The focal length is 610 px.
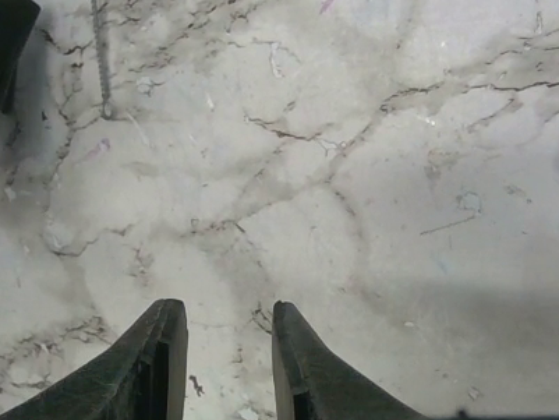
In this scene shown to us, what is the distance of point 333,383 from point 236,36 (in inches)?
5.97

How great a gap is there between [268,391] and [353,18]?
5.33 inches

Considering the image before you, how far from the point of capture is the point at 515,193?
174mm

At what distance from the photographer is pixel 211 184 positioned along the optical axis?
0.226 m

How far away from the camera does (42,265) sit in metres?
0.282

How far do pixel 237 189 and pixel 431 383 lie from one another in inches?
3.69

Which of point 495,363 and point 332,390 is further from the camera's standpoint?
point 495,363

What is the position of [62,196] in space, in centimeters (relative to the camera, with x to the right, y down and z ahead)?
(-9.8, -0.6, 26.8)

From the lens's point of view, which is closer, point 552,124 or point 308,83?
point 552,124

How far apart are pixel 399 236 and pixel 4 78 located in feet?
0.536

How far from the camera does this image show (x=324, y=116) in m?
0.200

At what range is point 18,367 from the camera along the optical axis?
303mm

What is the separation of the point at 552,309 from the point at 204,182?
12.5 centimetres

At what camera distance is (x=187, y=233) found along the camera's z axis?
0.235 m

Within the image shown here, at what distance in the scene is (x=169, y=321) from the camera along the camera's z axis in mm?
125

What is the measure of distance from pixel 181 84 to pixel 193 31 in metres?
0.019

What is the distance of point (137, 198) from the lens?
246 mm

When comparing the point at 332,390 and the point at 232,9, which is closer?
the point at 332,390

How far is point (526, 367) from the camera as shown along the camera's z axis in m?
0.179

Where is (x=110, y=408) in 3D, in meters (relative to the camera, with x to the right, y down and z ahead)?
(-0.023, 0.027, 0.079)

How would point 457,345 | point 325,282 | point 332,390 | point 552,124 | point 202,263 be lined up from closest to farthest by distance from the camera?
point 332,390
point 552,124
point 457,345
point 325,282
point 202,263

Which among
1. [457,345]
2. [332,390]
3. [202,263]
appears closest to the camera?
[332,390]

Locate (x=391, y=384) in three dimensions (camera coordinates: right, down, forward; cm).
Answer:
(3.7, 5.8, 20.1)
